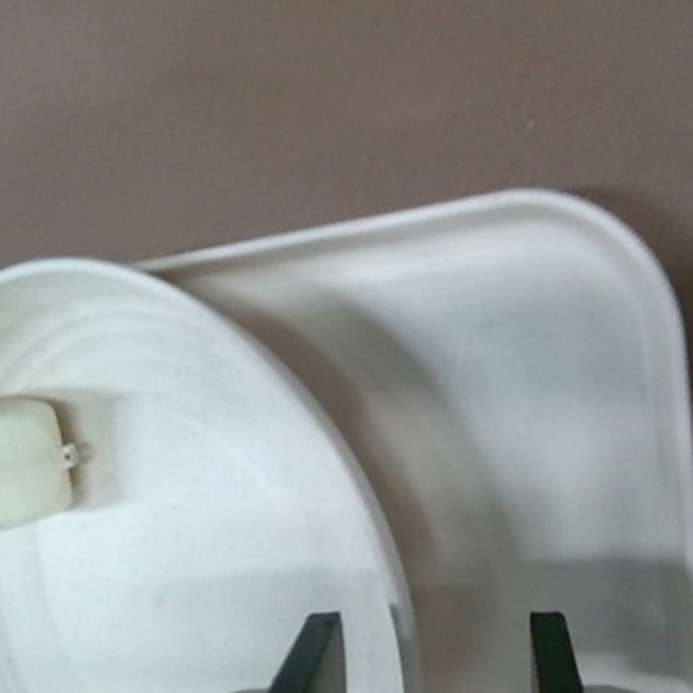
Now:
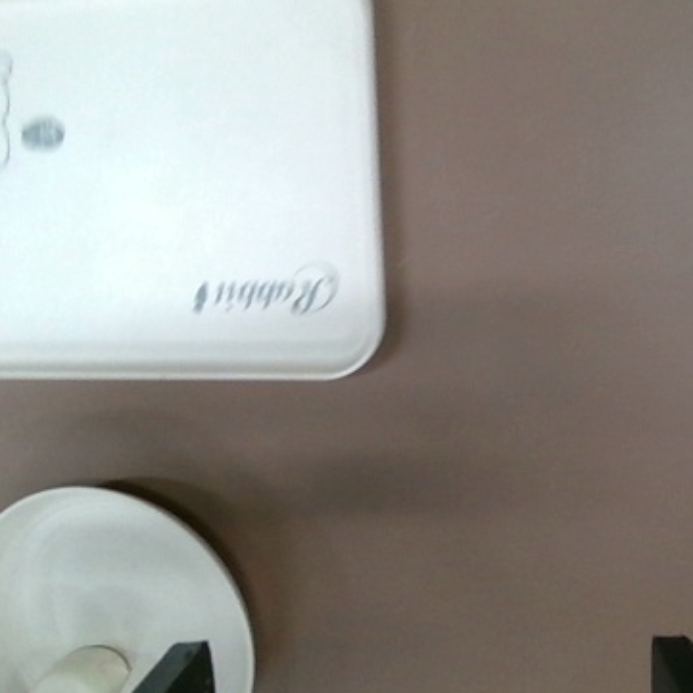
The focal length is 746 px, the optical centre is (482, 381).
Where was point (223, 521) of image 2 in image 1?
out of view
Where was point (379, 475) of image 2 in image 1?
out of view
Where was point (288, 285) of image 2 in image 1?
out of view
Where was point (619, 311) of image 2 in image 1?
out of view
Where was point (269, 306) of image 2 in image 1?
out of view
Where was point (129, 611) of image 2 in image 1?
out of view
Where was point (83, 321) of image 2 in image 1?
out of view
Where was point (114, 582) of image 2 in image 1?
out of view
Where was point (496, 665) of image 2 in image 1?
out of view
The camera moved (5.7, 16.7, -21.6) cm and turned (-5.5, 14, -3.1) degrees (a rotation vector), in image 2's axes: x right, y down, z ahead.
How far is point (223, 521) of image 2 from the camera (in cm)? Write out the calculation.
Same point in image 1: out of view, so can't triangulate
Estimated depth ≈ 44.6 cm
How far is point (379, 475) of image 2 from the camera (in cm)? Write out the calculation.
Same point in image 1: out of view, so can't triangulate
Estimated depth ≈ 42.3 cm
